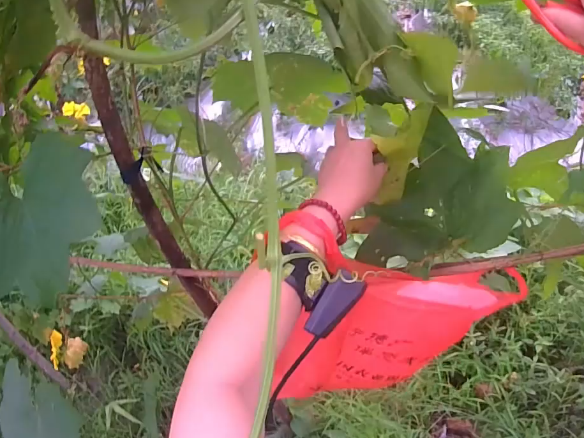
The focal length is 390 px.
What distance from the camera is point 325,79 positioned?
61.3 centimetres

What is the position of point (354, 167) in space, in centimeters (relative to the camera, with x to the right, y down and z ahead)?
(6.7, -5.5, 41.9)

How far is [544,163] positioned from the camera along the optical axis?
471 millimetres

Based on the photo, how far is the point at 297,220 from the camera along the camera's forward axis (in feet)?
1.221

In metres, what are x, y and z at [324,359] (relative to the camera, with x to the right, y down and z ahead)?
(0.032, 0.179, 0.487)

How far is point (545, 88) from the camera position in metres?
2.076

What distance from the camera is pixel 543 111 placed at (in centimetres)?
235.7

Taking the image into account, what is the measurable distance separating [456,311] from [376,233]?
15.3cm

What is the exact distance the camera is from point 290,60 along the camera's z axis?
1.871 feet

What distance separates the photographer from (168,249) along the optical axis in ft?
2.031

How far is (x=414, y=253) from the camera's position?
496mm

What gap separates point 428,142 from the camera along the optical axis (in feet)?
1.636

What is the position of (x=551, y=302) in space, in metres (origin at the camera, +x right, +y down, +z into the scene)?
(0.882, 0.321, 1.145)

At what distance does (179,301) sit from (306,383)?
507mm
